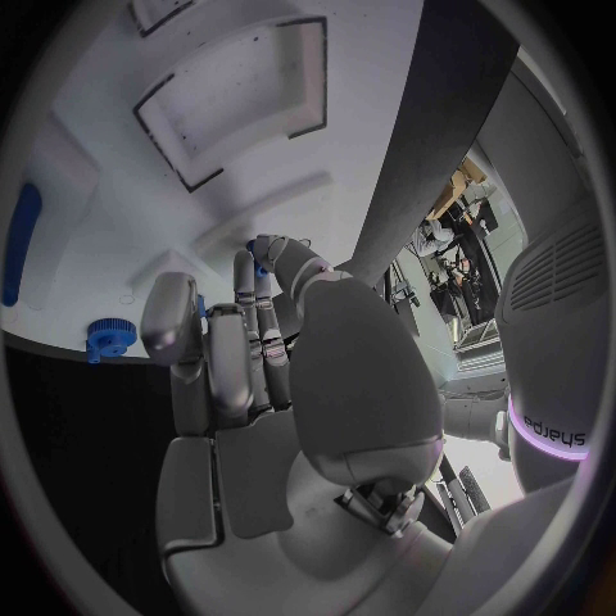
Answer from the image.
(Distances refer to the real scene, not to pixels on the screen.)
> What's the spatial distance between the spot at pixel (x=451, y=357) and the spot at pixel (x=342, y=241)?
3380 mm
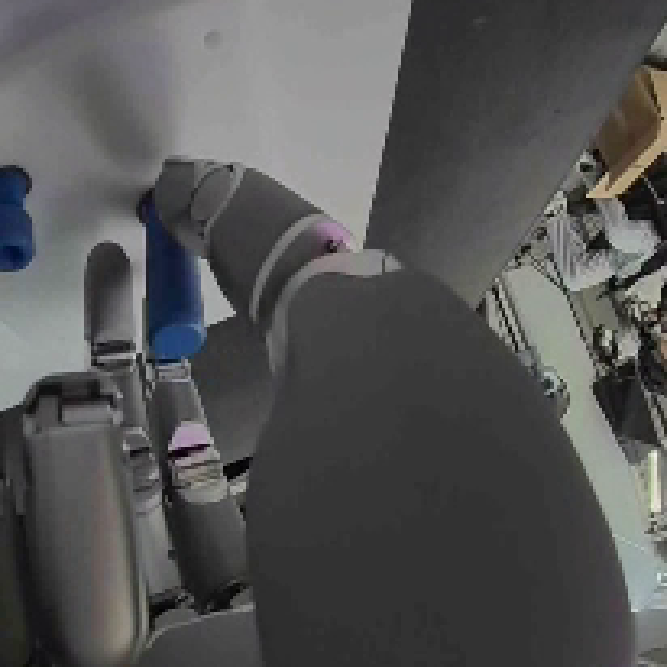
> What's the spatial distance between the spot at pixel (x=477, y=179) and the spot at pixel (x=587, y=364)?
2867 mm
